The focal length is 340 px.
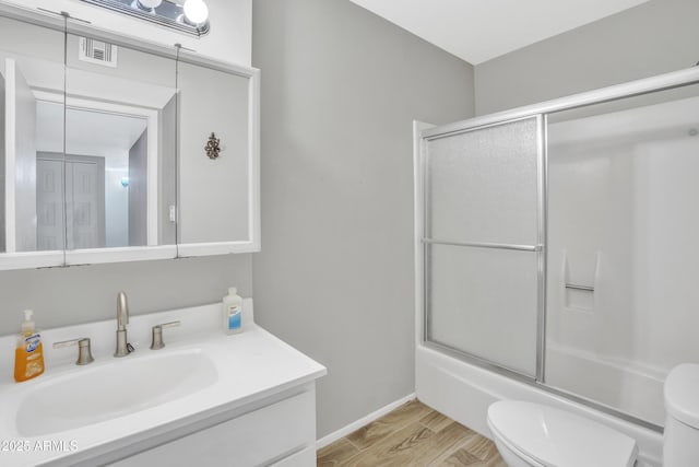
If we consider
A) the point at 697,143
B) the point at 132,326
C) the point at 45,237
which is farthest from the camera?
the point at 697,143

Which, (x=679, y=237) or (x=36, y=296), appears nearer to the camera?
(x=36, y=296)

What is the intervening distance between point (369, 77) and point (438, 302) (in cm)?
143

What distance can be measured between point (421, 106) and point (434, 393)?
6.03 feet

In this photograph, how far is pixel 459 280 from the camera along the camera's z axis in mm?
2061

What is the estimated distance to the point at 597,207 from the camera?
2160mm

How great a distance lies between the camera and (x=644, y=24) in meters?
1.89

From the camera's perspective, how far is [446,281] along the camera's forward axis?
2.13m

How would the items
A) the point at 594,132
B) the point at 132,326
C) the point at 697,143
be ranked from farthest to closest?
the point at 594,132 → the point at 697,143 → the point at 132,326

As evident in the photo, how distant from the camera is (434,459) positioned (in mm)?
1693

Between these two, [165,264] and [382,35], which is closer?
[165,264]

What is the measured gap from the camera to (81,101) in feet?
3.47

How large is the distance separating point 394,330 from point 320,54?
1.63 m

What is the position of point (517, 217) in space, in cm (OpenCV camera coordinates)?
(87, -9, 176)

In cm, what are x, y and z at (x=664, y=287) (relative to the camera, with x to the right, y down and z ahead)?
(180, 31, 194)

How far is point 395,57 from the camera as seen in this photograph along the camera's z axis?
2.07m

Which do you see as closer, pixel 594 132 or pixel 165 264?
pixel 165 264

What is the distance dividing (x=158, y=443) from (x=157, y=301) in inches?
23.3

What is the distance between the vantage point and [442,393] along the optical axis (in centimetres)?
207

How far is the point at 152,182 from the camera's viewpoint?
1173mm

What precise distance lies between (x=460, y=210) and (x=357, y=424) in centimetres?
137

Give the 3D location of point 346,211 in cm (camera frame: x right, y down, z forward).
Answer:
(-1, -12, 185)

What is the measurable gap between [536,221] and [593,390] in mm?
1302
